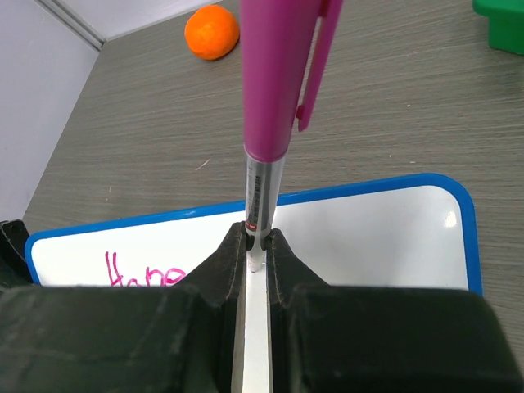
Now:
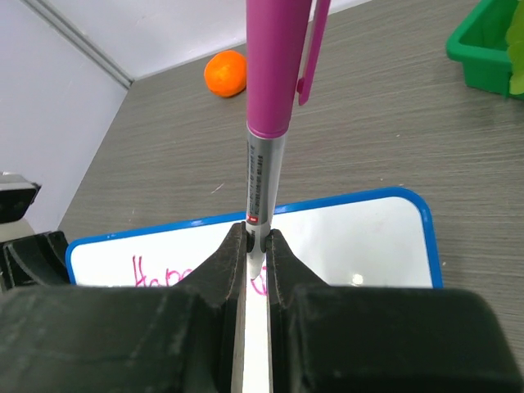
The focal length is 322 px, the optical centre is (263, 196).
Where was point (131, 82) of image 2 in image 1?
[102, 43]
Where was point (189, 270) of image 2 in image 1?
[176, 269]
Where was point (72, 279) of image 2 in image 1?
[35, 278]
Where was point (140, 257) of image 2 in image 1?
[114, 253]
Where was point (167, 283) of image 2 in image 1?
[148, 283]
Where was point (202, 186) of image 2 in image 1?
[186, 161]
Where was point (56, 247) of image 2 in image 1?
[14, 241]
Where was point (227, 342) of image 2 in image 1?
on the gripper
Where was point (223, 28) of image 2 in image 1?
out of view
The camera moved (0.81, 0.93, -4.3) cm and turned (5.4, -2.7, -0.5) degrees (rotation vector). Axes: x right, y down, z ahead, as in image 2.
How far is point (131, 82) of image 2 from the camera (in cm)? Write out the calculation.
In image 1: (102, 43)
Lens distortion: small
With the camera's turn undone = (102, 43) rotated by (-5.4, 2.7, 0.5) degrees = (127, 80)
Shift in x = 127 - 131 = -4 px, too small to triangulate
Depth by eye ≈ 86.6 cm
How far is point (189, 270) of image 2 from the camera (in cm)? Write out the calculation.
In image 1: (176, 269)
Lens distortion: small
With the camera's turn undone = (176, 269) rotated by (-5.4, 2.7, 0.5) degrees = (189, 300)
Shift in y = 300 - 270 = 30 px
Pixels from centre = 300 - 196 = 104 px
Depth = (focal length * move down - pixels from centre * move ahead) / shift = (322 * 0.93 - 104 * (-4.3)) / 30 = (299.46 - (-447.2)) / 30 = 746.66 / 30 = 24.9 cm
